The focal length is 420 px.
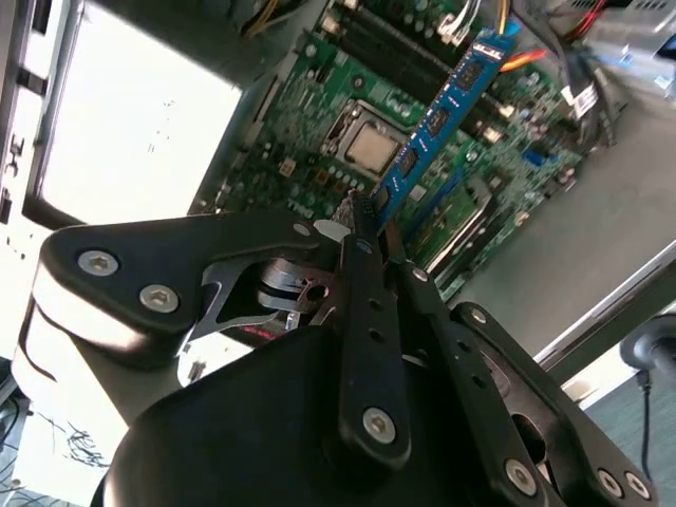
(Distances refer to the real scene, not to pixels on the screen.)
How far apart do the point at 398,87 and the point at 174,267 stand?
0.939ft

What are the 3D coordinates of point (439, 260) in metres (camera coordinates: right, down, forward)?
(0.080, 0.008, 0.326)

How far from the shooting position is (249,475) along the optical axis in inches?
2.25

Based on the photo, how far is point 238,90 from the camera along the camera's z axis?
7.90 inches

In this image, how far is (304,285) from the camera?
0.12m

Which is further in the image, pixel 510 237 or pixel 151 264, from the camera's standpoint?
pixel 510 237

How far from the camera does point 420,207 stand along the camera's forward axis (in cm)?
38.0

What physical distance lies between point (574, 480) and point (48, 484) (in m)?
2.51

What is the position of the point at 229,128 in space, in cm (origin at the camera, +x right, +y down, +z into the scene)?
(-5.8, -6.6, 22.8)

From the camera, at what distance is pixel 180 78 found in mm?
198

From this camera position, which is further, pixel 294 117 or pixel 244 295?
pixel 294 117

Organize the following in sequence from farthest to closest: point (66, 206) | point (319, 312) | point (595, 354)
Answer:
point (595, 354) → point (66, 206) → point (319, 312)

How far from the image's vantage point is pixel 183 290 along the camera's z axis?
0.259 feet

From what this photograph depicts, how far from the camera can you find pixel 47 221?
236 mm

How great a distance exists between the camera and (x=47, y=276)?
70 millimetres

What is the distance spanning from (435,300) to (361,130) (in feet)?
0.82

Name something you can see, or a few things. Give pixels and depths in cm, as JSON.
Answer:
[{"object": "motherboard", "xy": [318, 117], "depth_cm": 34.4}]

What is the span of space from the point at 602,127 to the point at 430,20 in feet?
0.47
